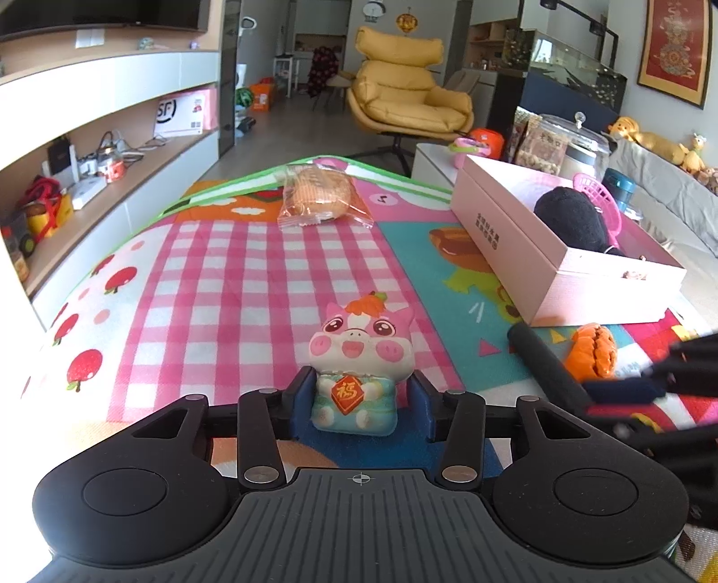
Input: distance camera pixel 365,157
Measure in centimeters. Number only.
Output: 221.5
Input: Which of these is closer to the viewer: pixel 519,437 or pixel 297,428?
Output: pixel 519,437
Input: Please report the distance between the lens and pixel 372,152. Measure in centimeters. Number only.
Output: 219.2
